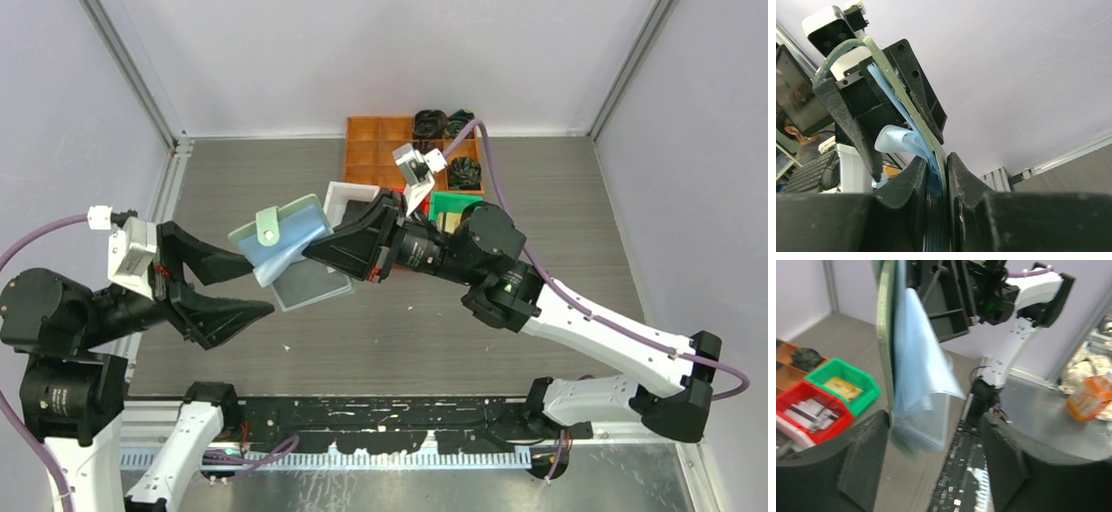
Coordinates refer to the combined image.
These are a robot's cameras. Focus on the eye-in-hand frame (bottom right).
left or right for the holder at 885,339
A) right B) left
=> B
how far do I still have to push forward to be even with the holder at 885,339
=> 2.0cm
